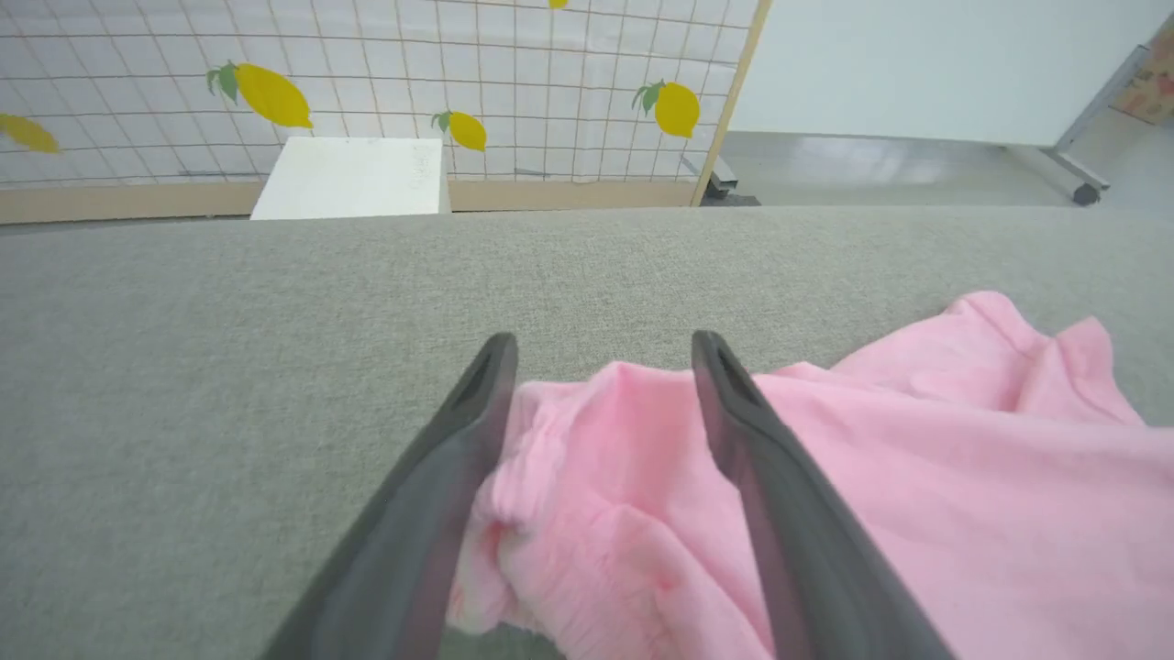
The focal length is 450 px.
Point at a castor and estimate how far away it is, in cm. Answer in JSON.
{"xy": [1086, 192], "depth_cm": 122.3}
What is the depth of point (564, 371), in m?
0.19
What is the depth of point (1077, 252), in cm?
31.0
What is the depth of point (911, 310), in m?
0.24
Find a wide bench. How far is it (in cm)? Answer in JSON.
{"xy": [183, 366], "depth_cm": 17.3}
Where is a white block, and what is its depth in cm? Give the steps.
Position in the image: (352, 178)
Edge pixels: (269, 178), (446, 174)
Span in the image = sqrt((446 - 269)^2 + (178 - 174)^2) = 177 px
Actual span ≈ 22.9 cm
Depth = focal length * actual span / span in the image = 450 * 22.9 / 177 = 58.2 cm
